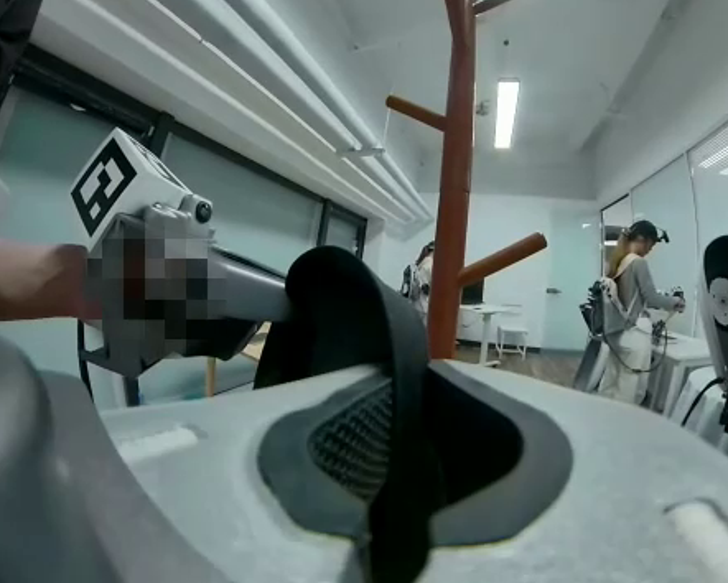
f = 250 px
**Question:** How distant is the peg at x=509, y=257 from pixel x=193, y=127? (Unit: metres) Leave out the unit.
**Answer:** 1.90

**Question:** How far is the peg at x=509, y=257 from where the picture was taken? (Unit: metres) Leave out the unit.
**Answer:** 0.20

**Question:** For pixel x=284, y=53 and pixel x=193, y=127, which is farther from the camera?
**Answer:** pixel x=193, y=127

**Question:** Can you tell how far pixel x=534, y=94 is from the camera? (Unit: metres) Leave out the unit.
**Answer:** 1.98

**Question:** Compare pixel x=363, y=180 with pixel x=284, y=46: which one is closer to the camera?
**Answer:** pixel x=284, y=46

